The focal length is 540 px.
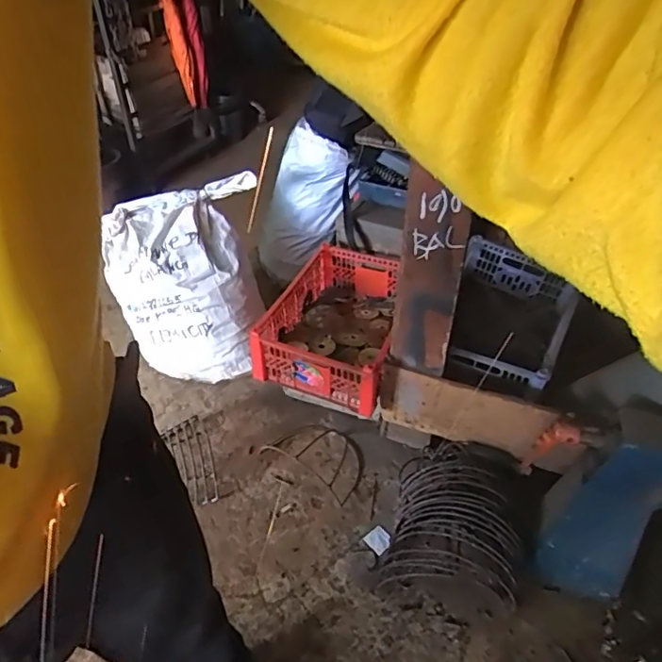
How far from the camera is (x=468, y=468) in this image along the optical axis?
46.86 inches

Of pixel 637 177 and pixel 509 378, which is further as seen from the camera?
pixel 509 378

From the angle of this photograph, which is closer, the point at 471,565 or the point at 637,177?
the point at 637,177

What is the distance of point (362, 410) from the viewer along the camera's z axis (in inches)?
50.25

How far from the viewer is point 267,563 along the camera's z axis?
114.7 cm

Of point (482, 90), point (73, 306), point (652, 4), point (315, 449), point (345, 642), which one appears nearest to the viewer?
point (652, 4)

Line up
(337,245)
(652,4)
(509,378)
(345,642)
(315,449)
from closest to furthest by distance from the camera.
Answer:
(652,4)
(345,642)
(509,378)
(315,449)
(337,245)

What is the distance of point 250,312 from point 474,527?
76.6 centimetres

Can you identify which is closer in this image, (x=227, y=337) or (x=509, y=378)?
(x=509, y=378)

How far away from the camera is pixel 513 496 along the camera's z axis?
1132 millimetres

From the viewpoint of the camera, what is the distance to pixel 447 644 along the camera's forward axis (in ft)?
3.47

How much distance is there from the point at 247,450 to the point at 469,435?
54.5 cm

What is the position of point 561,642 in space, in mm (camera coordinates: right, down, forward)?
(451, 610, 1058)

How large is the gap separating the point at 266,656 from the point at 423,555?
0.35 metres

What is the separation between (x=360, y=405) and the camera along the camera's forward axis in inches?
49.66

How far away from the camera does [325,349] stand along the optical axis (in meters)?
1.37

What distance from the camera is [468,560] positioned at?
1076 mm

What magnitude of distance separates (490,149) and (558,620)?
3.940 feet

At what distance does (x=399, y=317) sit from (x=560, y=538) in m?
0.54

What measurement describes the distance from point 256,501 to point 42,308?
113.2cm

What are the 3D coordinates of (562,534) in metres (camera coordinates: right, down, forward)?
(0.454, 0.398, 1.061)

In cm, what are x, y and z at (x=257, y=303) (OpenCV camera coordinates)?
(-20.4, -7.8, 150.7)

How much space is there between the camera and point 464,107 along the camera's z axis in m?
0.14
